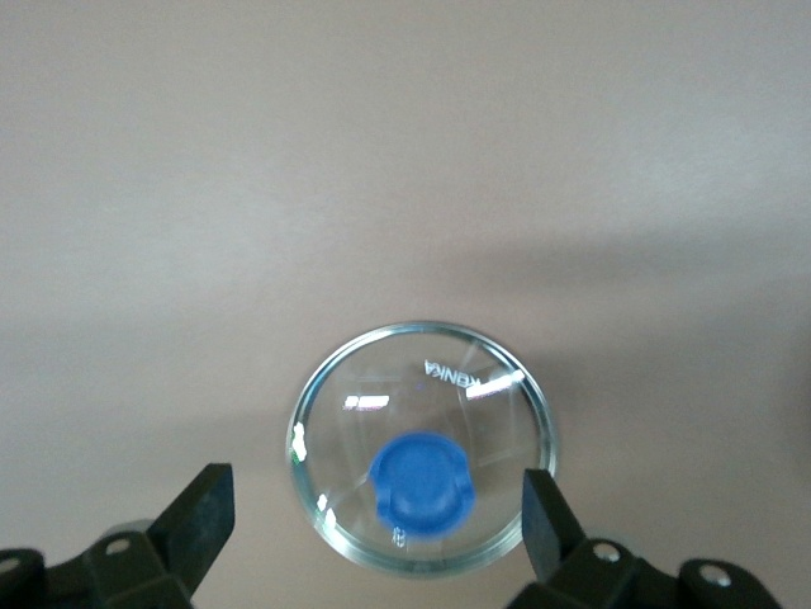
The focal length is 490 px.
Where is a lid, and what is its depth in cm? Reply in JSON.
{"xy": [393, 494], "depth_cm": 27.2}
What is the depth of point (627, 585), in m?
0.095
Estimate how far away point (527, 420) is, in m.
0.320
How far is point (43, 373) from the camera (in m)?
0.323
